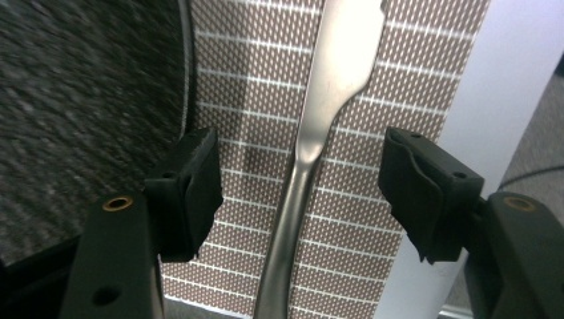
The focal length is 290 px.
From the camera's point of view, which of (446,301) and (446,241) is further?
(446,301)

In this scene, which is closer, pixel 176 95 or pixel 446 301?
pixel 176 95

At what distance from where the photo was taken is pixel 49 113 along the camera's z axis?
11.0 centimetres

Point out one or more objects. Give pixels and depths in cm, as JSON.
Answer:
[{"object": "metal knife", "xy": [313, 141], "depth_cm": 11.3}]

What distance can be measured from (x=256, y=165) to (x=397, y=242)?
69mm

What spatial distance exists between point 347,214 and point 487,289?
63mm

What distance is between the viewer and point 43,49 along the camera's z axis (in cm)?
10.3

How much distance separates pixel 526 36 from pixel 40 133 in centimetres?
17.8

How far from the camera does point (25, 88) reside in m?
0.11

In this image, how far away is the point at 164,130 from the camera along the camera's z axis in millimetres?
100

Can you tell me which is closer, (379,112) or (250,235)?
(379,112)

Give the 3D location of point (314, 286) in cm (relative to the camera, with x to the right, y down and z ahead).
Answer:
(1.5, 6.0, 13.7)

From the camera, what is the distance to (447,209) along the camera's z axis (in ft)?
0.23

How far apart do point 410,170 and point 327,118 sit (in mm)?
38

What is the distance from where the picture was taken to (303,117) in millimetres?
110

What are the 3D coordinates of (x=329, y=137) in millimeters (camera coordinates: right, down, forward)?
(18, -9, 112)

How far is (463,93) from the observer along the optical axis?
10.1cm

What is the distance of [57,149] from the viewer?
0.11 meters
